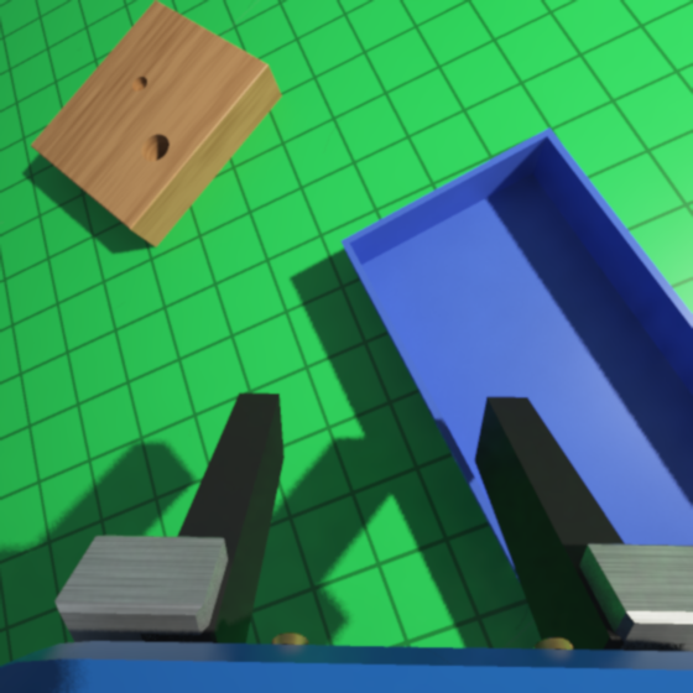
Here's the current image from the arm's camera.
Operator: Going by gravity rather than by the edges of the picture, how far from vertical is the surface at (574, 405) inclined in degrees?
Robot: 90
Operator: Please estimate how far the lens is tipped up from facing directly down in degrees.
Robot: 16
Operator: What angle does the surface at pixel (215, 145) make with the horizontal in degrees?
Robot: 90
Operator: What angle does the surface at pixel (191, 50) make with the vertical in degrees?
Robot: 90
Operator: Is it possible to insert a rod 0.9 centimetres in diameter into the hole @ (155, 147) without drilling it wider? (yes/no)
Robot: yes
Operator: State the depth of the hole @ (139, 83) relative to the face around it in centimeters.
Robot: 0.4
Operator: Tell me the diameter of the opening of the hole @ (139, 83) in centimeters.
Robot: 0.9
